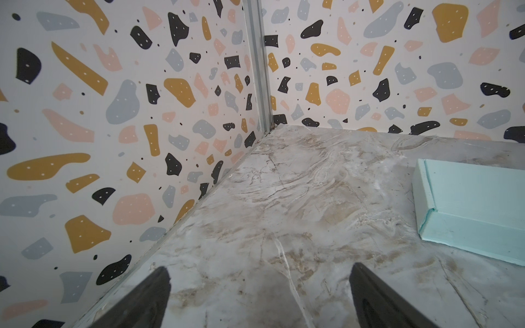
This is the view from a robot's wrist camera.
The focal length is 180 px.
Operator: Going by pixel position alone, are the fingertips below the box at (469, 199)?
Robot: yes
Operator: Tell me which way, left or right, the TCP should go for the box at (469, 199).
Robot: right
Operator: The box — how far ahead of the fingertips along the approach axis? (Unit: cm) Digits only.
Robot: 10.5
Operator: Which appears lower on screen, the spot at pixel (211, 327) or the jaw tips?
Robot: the spot at pixel (211, 327)
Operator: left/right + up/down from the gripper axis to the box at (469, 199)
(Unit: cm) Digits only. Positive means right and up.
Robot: 23.4, -2.9
